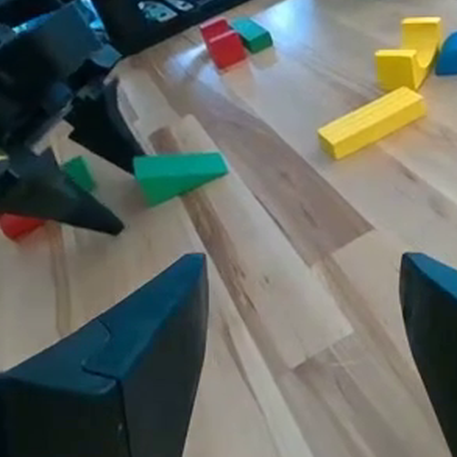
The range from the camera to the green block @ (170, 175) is 36 cm.
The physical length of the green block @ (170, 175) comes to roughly 6 cm.
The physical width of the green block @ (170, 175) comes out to 3 cm.
